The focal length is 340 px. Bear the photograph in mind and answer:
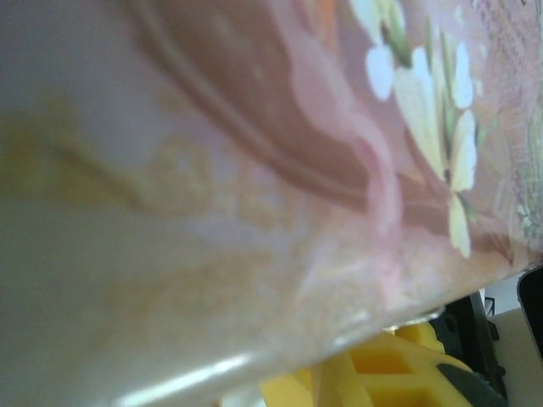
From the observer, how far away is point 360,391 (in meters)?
0.056

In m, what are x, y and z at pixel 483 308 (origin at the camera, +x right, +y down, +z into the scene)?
(0.092, 0.043, 0.140)

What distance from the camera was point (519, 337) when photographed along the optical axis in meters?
0.133

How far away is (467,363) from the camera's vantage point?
124 millimetres

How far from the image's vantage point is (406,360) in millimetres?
65

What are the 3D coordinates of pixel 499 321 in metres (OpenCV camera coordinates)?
(0.099, 0.049, 0.140)

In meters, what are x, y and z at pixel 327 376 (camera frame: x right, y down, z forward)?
(0.012, 0.032, 0.063)

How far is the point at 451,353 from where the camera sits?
123mm

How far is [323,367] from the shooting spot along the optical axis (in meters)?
0.065

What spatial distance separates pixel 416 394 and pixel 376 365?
0.50 inches

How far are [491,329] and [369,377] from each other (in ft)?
0.363

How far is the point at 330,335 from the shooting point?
64 millimetres

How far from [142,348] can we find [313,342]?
0.032 metres

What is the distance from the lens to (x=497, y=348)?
13.7 cm

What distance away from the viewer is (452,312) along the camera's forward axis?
0.441 ft
